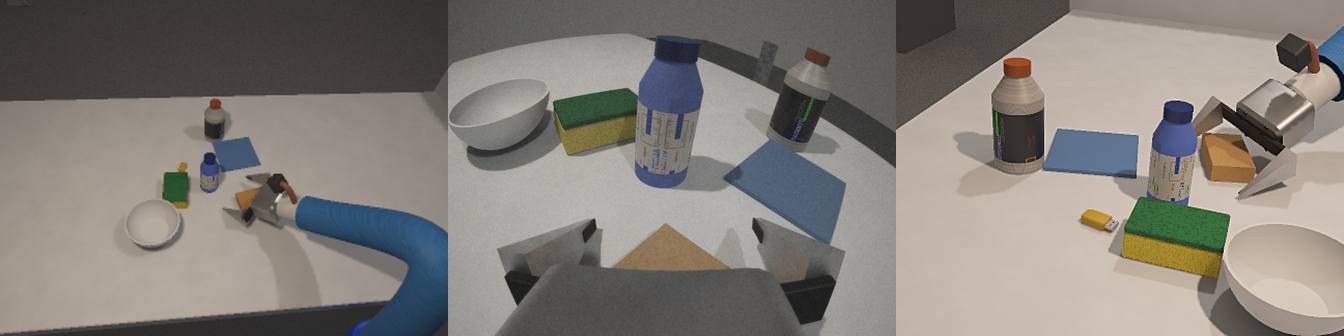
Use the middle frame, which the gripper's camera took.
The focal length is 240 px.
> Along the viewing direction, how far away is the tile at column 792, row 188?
About 206 millimetres
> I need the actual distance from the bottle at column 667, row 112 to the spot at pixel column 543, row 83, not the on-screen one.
About 179 millimetres
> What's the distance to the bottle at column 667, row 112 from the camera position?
About 152 millimetres
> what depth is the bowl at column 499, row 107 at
About 239 millimetres
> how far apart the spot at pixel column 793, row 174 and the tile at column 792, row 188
About 26 millimetres
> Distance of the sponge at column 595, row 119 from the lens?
About 206 millimetres
